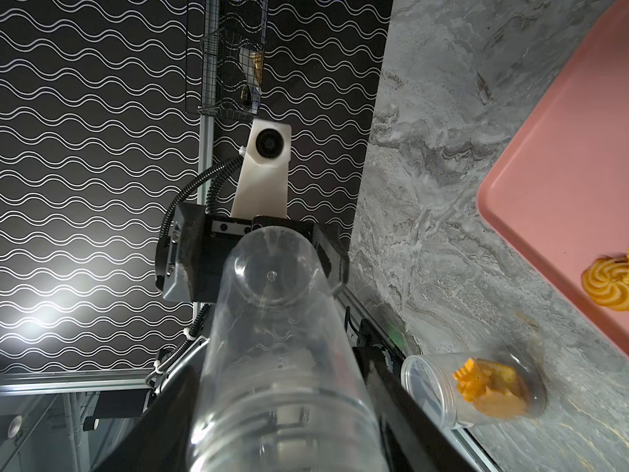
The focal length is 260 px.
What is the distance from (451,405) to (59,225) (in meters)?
0.775

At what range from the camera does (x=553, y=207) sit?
29.7cm

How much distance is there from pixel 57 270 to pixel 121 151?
305mm

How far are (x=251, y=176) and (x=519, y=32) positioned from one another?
14.36 inches

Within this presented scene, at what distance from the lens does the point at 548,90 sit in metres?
0.297

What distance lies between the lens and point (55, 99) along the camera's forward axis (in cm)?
47.8

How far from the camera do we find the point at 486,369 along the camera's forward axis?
31.5 centimetres

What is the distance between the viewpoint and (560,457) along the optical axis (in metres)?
0.289

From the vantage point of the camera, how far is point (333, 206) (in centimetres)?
75.4

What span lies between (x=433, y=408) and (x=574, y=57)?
0.346m

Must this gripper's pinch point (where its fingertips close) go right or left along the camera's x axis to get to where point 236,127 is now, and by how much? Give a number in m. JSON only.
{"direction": "left", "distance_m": 0.180}

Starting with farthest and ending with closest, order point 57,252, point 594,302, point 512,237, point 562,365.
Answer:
point 57,252 > point 512,237 > point 562,365 > point 594,302

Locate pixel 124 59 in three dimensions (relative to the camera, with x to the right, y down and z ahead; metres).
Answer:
(-0.397, -0.343, 0.502)

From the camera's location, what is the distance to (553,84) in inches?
11.58

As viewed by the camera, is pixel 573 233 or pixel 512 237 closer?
pixel 573 233

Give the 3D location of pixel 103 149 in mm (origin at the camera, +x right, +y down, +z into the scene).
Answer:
(-464, -178, 528)

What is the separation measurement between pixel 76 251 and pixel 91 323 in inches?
7.10

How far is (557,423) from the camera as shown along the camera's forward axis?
0.292 meters

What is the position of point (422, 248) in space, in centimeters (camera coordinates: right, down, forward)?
(18.0, 2.0, 47.4)

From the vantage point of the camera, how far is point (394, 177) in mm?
557

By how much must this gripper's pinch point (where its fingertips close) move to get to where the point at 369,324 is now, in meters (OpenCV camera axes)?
(0.125, 0.131, 0.500)

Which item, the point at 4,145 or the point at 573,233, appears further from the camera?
the point at 4,145

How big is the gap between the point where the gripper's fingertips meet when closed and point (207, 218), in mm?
158

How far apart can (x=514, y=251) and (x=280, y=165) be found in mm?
290

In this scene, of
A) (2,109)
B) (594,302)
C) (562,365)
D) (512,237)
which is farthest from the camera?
(2,109)

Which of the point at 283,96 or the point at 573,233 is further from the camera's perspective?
the point at 283,96

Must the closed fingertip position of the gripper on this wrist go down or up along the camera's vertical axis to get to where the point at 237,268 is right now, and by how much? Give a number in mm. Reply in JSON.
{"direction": "up", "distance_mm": 35}
